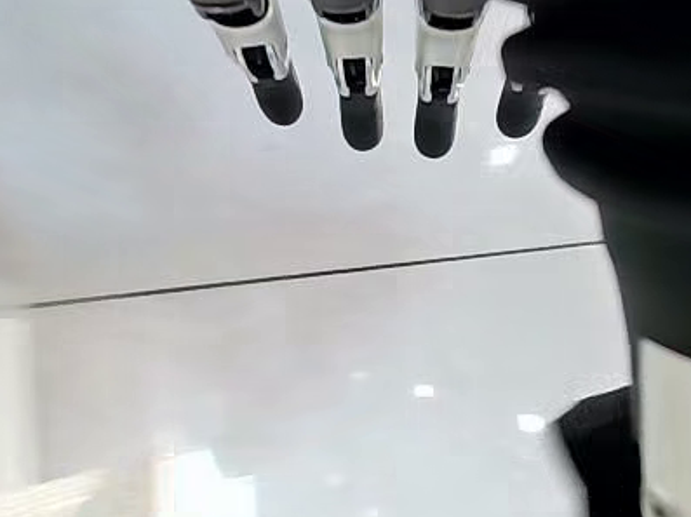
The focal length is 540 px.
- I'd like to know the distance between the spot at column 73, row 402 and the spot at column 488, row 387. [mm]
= 547
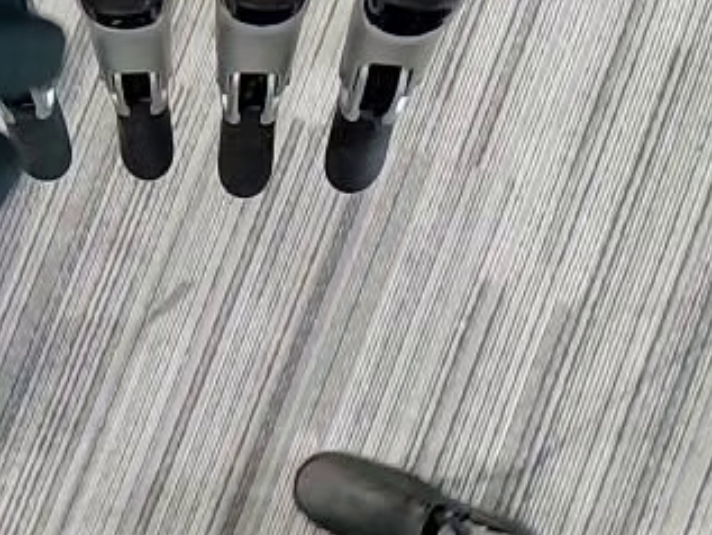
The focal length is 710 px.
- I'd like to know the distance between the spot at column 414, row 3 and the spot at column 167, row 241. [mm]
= 476
